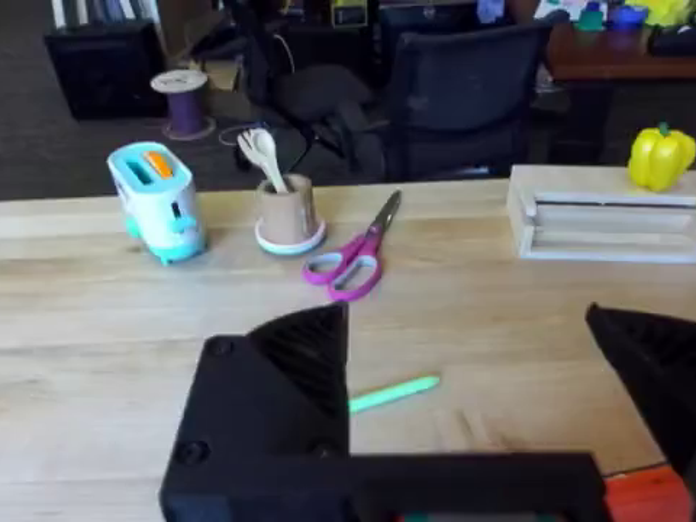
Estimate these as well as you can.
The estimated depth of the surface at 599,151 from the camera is 1.6 m.
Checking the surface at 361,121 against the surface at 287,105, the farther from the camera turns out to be the surface at 287,105.
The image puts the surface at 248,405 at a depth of 0.1 m.
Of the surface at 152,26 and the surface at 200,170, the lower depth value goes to the surface at 200,170.
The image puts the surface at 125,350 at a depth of 0.5 m.
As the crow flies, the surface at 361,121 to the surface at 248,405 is 1.5 m.
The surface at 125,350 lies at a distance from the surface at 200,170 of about 2.3 m.
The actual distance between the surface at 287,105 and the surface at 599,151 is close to 1.2 m.
